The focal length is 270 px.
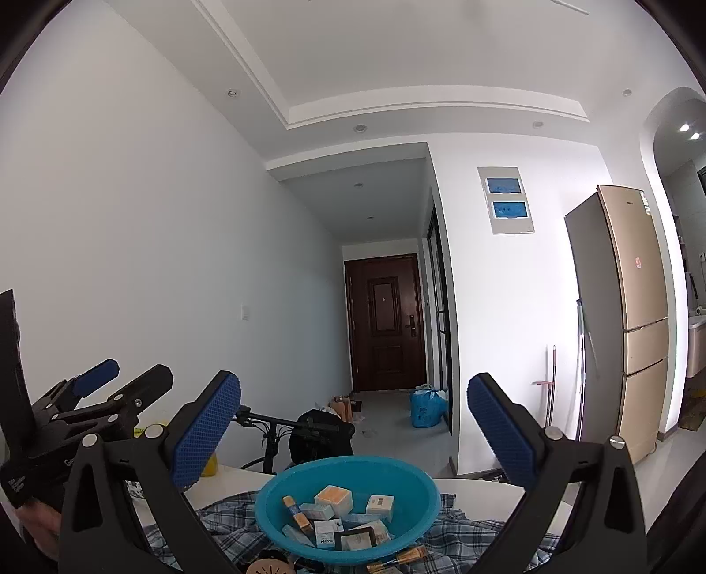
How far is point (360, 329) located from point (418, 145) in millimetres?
3181

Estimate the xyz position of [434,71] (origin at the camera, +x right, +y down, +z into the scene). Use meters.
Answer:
(0.530, -1.429, 1.237)

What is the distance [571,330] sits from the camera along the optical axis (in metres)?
1.37

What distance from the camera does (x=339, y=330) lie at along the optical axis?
12.720ft

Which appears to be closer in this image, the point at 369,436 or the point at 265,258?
the point at 265,258

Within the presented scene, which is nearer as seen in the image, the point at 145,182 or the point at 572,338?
the point at 145,182

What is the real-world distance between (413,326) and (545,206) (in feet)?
9.98

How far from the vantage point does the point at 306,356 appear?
251.4 centimetres

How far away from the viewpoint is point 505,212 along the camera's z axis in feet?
5.03

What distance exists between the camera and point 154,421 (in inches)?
30.29

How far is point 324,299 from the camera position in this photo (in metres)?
3.29

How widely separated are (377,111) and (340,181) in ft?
3.20

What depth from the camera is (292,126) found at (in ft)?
5.13

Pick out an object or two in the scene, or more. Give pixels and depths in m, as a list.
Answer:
- bicycle handlebar (287, 424): 0.920 m
- basin (410, 478): 0.470 m

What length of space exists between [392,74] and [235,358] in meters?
2.00

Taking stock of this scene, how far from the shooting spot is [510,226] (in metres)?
1.52

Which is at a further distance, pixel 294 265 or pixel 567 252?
pixel 294 265

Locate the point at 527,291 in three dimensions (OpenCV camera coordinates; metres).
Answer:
(1.117, -0.025, 1.470)
